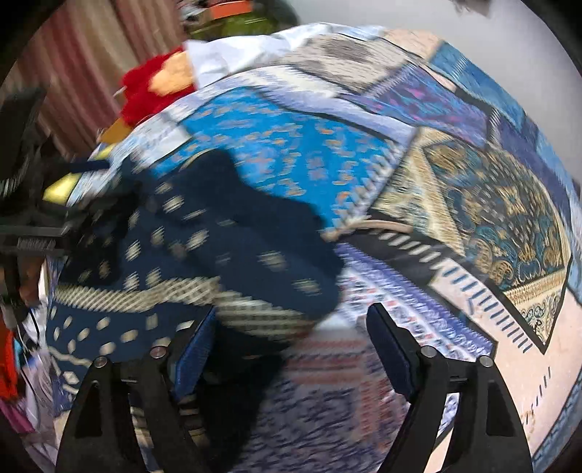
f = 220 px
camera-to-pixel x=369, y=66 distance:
30.1 centimeters
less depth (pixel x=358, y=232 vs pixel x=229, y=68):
pixel x=358, y=232
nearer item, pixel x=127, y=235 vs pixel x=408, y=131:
pixel x=127, y=235
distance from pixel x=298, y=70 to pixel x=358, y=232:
32.4 centimeters
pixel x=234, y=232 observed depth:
12.3 centimeters
